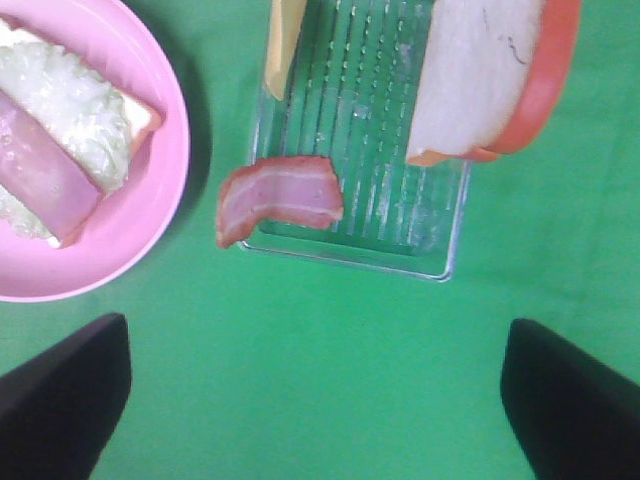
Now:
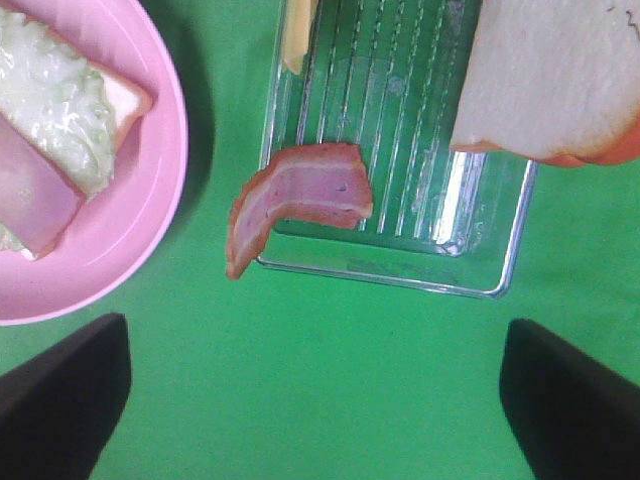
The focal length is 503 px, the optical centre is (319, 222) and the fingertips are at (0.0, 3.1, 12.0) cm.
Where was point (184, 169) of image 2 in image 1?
[186, 172]
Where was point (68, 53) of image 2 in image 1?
[96, 78]
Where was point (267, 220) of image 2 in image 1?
[253, 214]
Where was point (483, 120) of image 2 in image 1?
[426, 134]
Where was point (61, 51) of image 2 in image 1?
[91, 76]
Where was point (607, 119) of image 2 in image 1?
[498, 115]
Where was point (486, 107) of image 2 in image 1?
[428, 124]
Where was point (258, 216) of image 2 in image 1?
[244, 206]
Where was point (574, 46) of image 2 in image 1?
[481, 67]
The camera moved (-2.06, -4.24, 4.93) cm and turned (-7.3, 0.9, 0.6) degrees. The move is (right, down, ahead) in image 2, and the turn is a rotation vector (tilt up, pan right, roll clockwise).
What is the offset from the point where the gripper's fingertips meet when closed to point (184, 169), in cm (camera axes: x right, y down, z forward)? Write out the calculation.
Match in image 1: (186, 172)
Lens distortion: small
Corrected for the turn = (186, 172) rotated by (7.3, -0.9, -0.6) degrees = (174, 107)
Disparity in y = 107 - 169 = -62 px
Pixels from centre = 107 - 222 = -115 px
Depth = (focal length * move down - pixels from centre * move ahead) / disparity = (503 * (-4.24) - (-115) * 4.93) / (-62) = (-2132.72 - (-566.95)) / (-62) = -1565.77 / (-62) = 25.3 cm
Right of the camera = (x - centre x) * depth / focal length = (184 - 319) * 25.3 / 503 = -6.8 cm
Down from the camera = (y - centre y) * depth / focal length = (169 - 222) * 25.3 / 503 = -2.7 cm
Offset = (right, down, depth) - fingertips = (-6.8, -2.7, 25.3) - (0.0, 3.1, 12.0) = (-6.8, -5.8, 13.3) cm
Would the fingertips close on that exact spot? no
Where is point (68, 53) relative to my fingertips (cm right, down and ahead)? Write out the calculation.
Match in image 1: (96, 78)
Lens distortion: small
Corrected for the turn = (96, 78) rotated by (7.3, -0.9, -0.6) degrees = (74, 7)
Disparity in y = 7 - 53 = -46 px
Pixels from centre = 7 - 222 = -215 px
Depth = (focal length * move down - pixels from centre * move ahead) / disparity = (503 * (-4.24) - (-215) * 4.93) / (-46) = (-2132.72 - (-1059.95)) / (-46) = -1072.77 / (-46) = 23.3 cm
Right of the camera ~ -11.5 cm
Down from the camera ~ -7.7 cm
Offset = (right, down, depth) - fingertips = (-11.5, -7.7, 23.3) - (0.0, 3.1, 12.0) = (-11.5, -10.8, 11.3) cm
Would the fingertips close on that exact spot? no
